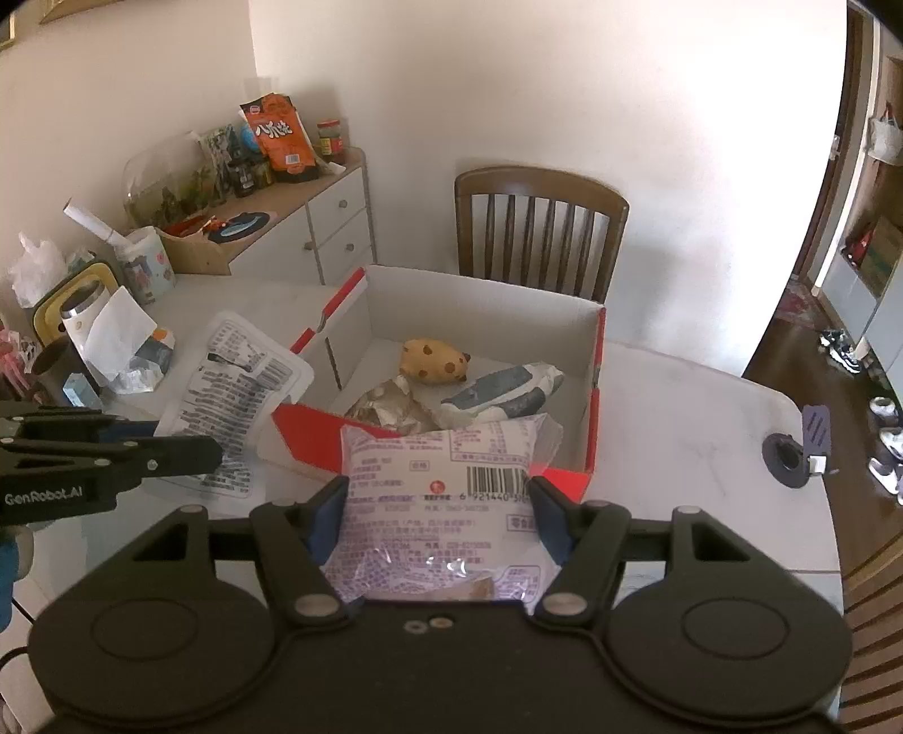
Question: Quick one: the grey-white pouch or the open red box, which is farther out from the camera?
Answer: The grey-white pouch is more distant.

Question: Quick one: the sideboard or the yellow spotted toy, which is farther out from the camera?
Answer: The sideboard is more distant.

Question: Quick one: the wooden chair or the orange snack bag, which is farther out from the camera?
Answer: The wooden chair is more distant.

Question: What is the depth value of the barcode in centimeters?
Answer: Close to 12.5 cm.

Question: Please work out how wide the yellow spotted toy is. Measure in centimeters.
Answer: My estimate is 5.0 cm.

